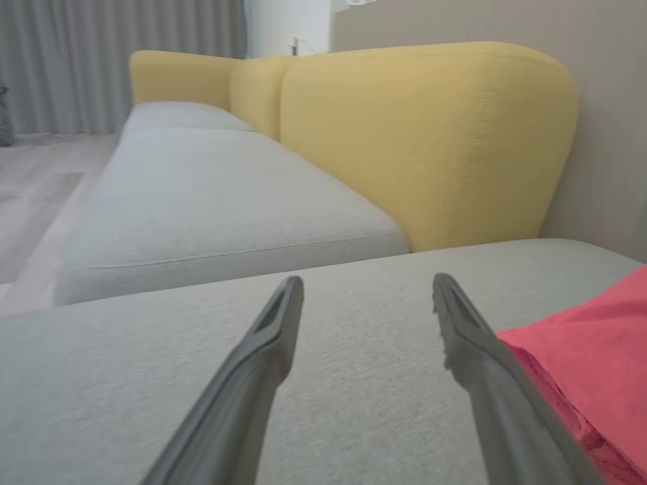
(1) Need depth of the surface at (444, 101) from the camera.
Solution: 57.3 centimetres
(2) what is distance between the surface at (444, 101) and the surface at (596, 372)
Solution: 51.8 centimetres
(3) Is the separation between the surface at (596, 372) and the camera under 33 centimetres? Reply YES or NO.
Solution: YES
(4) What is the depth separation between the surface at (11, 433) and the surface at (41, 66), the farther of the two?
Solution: 263.4 centimetres
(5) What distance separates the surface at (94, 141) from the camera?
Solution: 279.1 centimetres
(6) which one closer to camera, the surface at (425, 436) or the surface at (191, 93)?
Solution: the surface at (425, 436)
